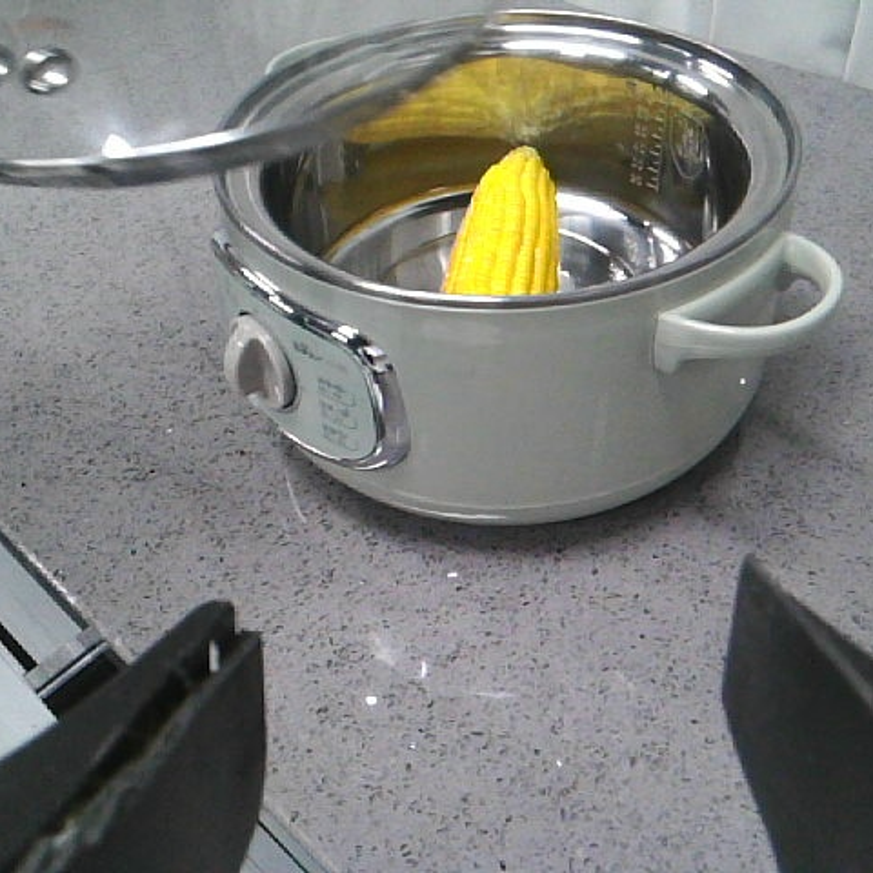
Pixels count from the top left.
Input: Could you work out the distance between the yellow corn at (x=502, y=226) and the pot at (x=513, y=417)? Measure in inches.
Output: about 4.6 in
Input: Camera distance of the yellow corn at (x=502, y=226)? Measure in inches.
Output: about 15.9 in
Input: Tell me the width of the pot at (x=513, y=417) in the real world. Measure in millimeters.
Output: about 239 mm
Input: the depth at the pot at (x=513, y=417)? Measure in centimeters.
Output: about 32.4 cm
